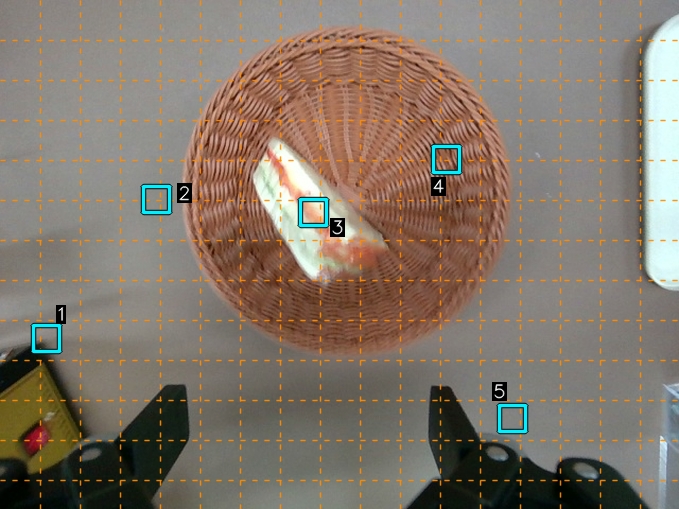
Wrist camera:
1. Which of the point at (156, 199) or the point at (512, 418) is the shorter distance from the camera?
point at (156, 199)
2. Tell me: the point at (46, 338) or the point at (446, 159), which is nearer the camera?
point at (446, 159)
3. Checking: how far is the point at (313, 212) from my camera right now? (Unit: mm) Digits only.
324
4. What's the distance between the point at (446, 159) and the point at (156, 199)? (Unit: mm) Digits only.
295
